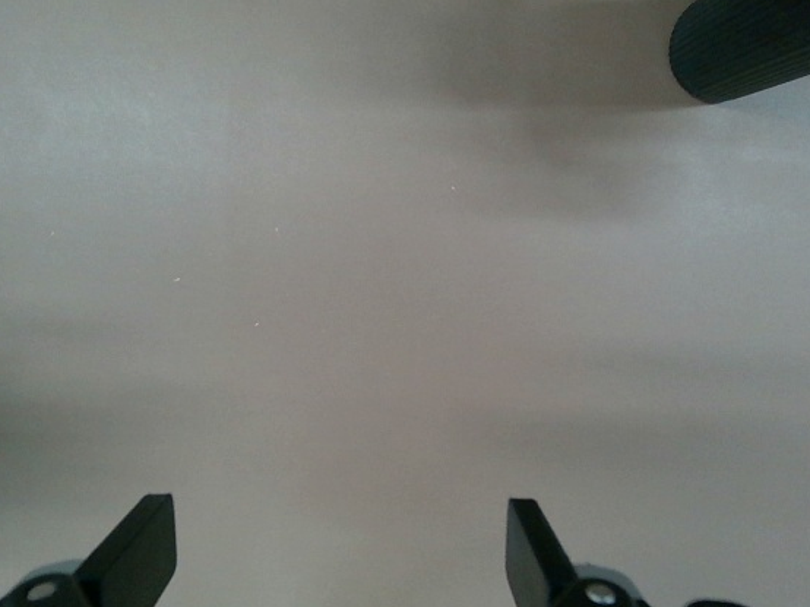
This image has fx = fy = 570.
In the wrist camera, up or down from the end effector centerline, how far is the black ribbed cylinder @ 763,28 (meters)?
up 0.219
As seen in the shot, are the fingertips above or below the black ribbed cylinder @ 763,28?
Below.
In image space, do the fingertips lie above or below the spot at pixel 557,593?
Above.
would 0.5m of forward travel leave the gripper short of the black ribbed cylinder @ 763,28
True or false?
False.
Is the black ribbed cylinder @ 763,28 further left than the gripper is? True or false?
False.
